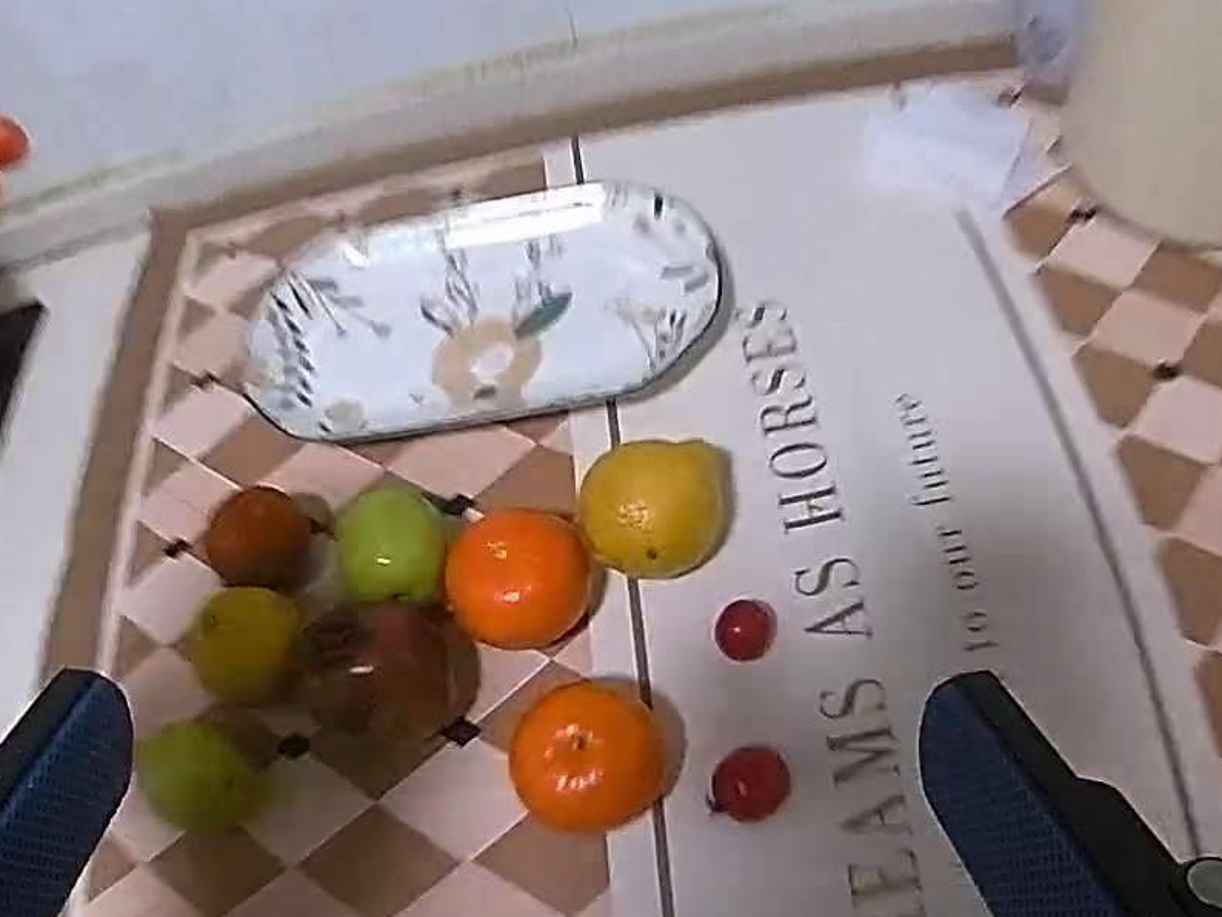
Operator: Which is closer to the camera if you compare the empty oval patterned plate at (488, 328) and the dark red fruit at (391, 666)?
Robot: dark red fruit
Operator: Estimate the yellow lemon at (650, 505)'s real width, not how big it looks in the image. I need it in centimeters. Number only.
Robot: 6.9
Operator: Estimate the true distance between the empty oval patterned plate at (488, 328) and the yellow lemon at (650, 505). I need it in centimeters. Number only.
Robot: 18.3
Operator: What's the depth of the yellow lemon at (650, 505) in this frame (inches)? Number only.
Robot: 15.9
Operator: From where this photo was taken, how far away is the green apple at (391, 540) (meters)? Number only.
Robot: 0.431
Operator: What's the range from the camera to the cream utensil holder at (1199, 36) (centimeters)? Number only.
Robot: 37.0
